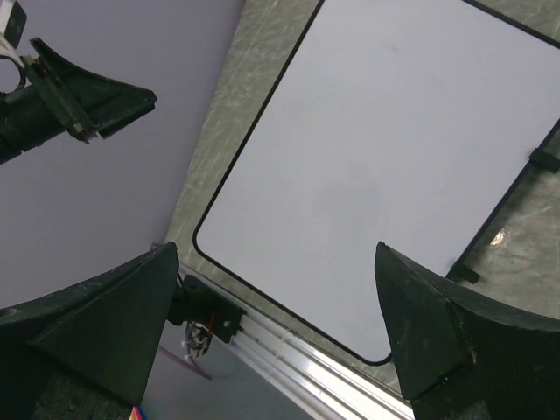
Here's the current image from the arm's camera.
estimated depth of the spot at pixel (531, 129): 372 mm
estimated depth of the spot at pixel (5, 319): 67 mm
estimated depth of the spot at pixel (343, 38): 393 mm
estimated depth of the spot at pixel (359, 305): 423 mm
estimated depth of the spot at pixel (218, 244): 448 mm
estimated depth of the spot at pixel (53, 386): 72 mm
